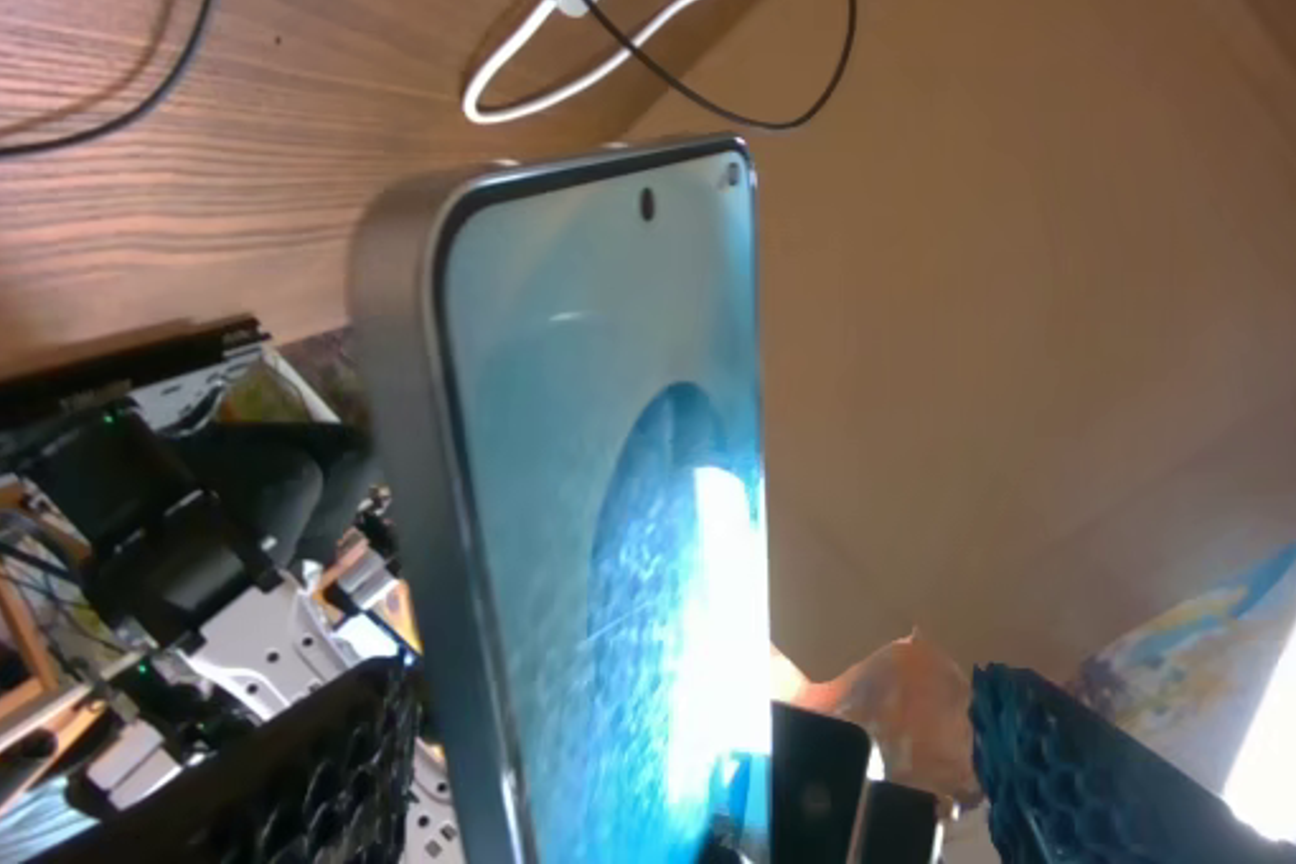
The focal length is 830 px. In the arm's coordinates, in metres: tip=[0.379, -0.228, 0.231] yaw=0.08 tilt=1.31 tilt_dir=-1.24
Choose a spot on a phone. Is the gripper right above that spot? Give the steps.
Phone: pixel (560, 329)
Spot straight below the gripper: (650, 644)
Offset right in the image ≈ 0.019 m (measured in the arm's xy plane; from this camera angle, the point appears left of the landing spot)
Offset up in the image ≈ 0.019 m
Image right, in the arm's axes = (cos(yaw), sin(yaw)) = (cos(0.08), sin(0.08)) = (0.997, 0.080)
Image up, in the arm's axes = (-sin(yaw), cos(yaw)) = (-0.080, 0.997)
Move = offset right × image right + offset up × image up = 0.019 × (0.997, 0.080) + 0.019 × (-0.080, 0.997) = (0.017, 0.020) m
Goal = tip + move = (0.379, -0.228) + (0.017, 0.020) = (0.396, -0.208) m
Length of the move = √(0.017² + 0.020²) = 0.026 m
Lined up (within 0.02 m)? 0.026 ≥ 0.02, so no
